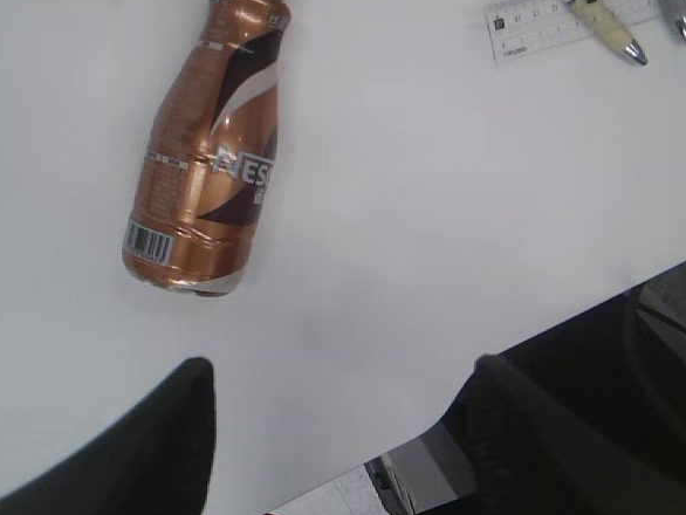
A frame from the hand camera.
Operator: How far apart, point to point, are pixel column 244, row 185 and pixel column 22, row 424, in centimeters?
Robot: 18.7 cm
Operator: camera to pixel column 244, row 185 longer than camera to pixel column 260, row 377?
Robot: No
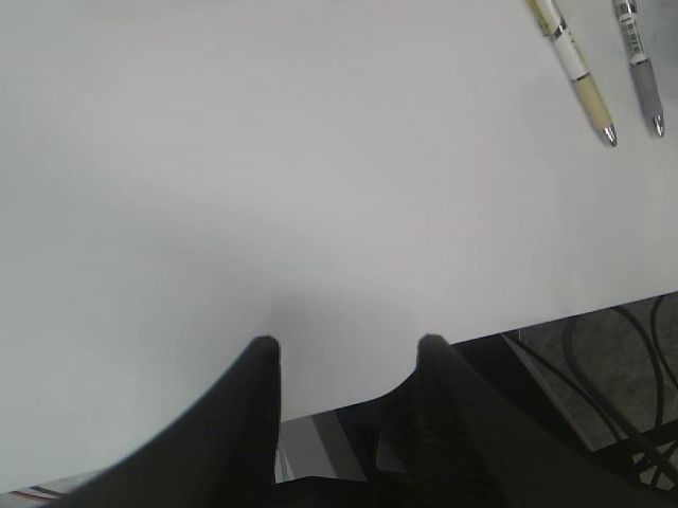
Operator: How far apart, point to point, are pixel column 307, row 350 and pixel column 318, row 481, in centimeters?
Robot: 8.3 cm
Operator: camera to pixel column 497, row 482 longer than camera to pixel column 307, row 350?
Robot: No
